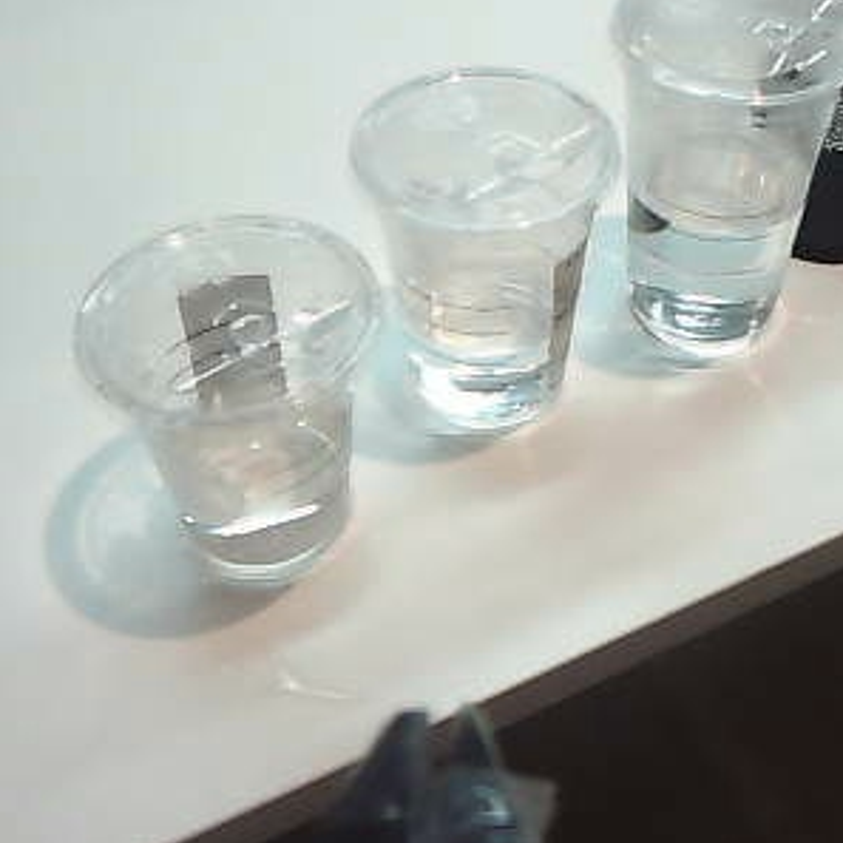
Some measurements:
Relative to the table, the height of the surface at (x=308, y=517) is 2.9 centimeters.
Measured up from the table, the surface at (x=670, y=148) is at 11.2 centimeters.
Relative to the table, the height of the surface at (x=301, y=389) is 9.5 centimeters.
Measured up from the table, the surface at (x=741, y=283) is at 4.6 centimeters.
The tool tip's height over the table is 31.3 centimeters.
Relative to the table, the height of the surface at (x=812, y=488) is 0.0 centimeters.
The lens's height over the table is 40.5 centimeters.
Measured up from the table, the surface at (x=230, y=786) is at 0.0 centimeters.
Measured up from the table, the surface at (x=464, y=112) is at 12.5 centimeters.
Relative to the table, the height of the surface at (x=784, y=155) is 11.3 centimeters.
